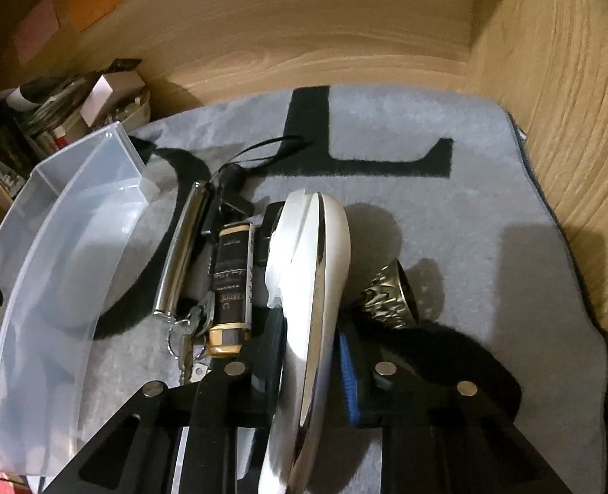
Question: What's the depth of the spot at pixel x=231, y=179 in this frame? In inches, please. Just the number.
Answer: 7.0

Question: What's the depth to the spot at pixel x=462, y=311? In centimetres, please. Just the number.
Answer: 11.5

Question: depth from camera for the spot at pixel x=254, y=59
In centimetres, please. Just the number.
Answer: 27.1

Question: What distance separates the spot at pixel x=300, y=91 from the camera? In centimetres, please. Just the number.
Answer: 26.1

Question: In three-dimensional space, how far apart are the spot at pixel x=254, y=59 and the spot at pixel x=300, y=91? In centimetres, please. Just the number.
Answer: 8.7

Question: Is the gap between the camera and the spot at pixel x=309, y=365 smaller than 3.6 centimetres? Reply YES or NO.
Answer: NO

